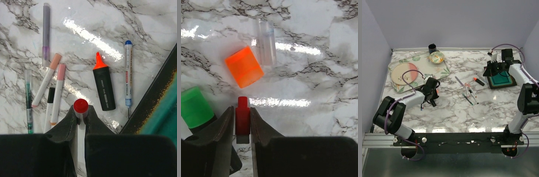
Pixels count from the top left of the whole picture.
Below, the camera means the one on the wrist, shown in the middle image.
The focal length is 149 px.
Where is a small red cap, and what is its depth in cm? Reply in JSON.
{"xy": [242, 119], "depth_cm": 13.8}
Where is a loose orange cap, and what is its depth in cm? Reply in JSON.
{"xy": [244, 67], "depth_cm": 13.3}
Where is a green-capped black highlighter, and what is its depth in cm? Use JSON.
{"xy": [193, 107], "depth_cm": 13.2}
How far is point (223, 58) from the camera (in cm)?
14.0
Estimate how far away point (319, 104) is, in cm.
17.8
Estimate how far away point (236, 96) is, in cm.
15.2
